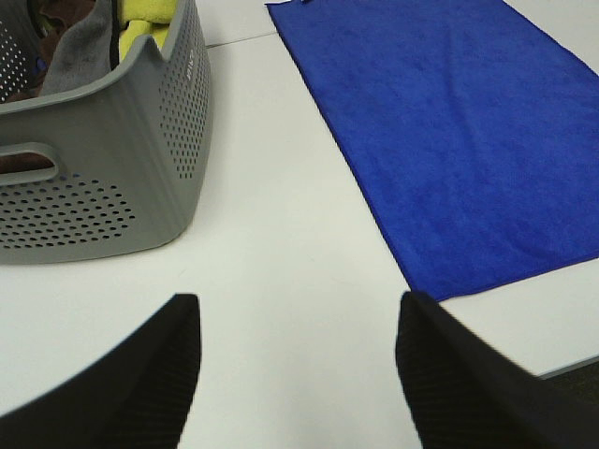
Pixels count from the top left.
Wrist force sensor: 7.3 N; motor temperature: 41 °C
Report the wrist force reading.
The wrist force sensor reads 7.3 N.

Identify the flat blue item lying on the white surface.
It is a piece of cloth, possibly a towel, spread out flat.

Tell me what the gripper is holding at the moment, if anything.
Nothing; it's empty.

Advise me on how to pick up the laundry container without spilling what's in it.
Grip it firmly by the handle openings and keep it level as you lift.

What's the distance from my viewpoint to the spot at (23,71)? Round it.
57 cm

